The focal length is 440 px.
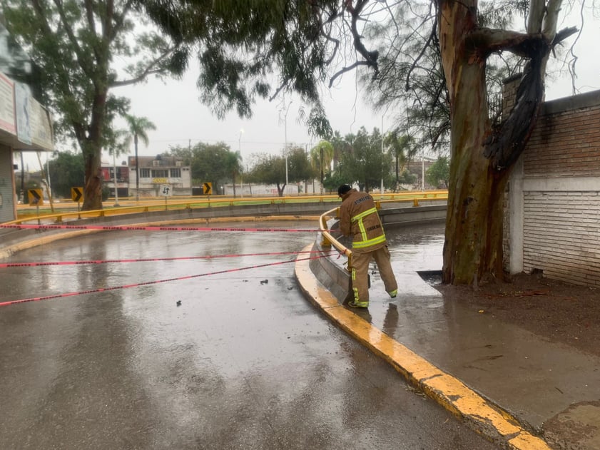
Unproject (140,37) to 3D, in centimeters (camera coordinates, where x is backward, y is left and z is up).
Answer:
(-2334, 851, 1003)

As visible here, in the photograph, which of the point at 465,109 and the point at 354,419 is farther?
the point at 465,109

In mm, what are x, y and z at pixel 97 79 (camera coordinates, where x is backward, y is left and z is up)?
(-20445, 9493, 6819)

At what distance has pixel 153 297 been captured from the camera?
21.8ft

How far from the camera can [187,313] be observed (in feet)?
18.9

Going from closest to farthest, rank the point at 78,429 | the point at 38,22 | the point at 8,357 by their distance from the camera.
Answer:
1. the point at 78,429
2. the point at 8,357
3. the point at 38,22

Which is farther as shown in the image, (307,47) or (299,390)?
(307,47)

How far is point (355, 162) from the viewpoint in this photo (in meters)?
41.0

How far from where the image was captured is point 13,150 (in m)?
19.3

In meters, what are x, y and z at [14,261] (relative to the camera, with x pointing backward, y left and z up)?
(-10.60, 6.93, -0.88)

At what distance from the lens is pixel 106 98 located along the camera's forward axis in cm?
2270

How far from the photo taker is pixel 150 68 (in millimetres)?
24163

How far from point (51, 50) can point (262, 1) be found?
1874 cm

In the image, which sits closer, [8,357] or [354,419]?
[354,419]

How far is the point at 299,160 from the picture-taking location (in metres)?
57.3

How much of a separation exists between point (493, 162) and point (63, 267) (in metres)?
8.80

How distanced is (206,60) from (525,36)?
4352 millimetres

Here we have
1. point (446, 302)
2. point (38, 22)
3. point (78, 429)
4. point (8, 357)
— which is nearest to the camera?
point (78, 429)

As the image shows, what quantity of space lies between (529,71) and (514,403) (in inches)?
185

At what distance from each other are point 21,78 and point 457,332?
21604 millimetres

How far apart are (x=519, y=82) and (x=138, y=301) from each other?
664 cm

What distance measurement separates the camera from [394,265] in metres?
8.40

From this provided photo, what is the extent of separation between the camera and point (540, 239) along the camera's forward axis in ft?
21.1
